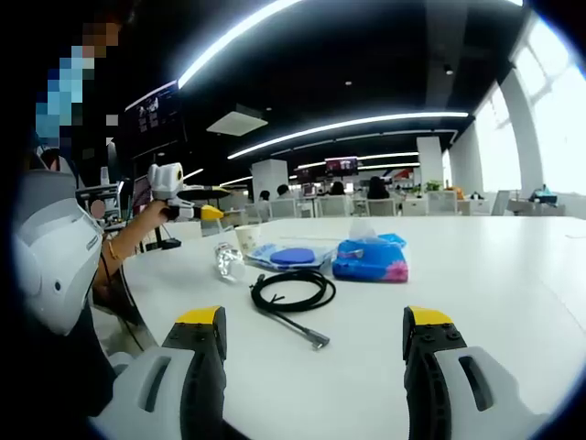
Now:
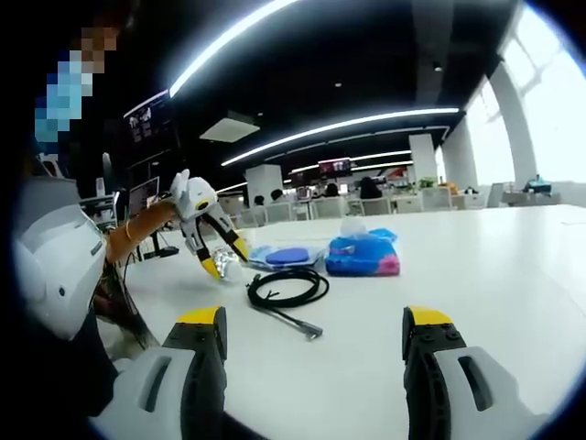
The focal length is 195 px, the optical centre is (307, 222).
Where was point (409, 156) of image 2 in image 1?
[416, 158]
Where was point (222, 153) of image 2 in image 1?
[229, 146]
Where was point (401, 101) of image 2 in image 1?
[410, 102]
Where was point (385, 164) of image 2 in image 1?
[391, 165]
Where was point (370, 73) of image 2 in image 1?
[380, 73]
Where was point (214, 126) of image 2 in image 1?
[222, 119]
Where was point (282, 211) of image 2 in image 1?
[286, 207]
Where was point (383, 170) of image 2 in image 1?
[389, 170]
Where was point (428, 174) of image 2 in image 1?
[435, 177]
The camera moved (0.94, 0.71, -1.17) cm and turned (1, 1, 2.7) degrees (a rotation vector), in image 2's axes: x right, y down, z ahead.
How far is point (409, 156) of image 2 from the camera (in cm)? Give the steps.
Match in image 1: (416, 158)
Lens distortion: too large to triangulate
Depth ≈ 469.3 cm
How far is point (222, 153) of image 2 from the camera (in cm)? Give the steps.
Match in image 1: (229, 146)
Lens distortion: too large to triangulate
Depth ≈ 476.1 cm
